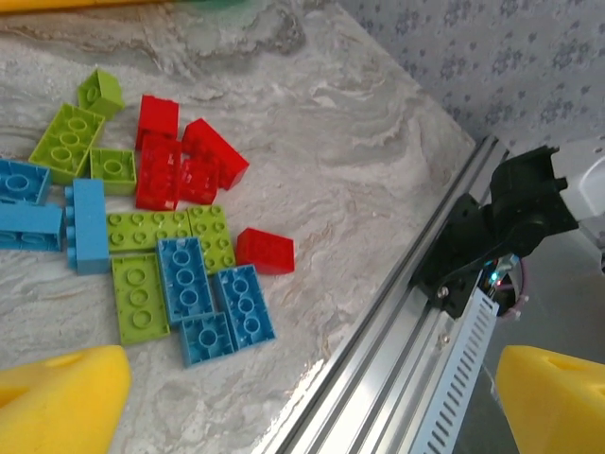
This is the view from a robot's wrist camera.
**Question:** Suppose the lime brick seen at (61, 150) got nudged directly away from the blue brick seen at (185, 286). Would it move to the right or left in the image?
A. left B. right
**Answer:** A

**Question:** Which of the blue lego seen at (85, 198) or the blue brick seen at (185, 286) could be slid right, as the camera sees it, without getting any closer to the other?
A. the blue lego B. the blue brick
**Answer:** B

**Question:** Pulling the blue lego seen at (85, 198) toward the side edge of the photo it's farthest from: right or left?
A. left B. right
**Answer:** B

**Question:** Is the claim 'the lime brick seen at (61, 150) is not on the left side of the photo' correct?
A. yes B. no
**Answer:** B

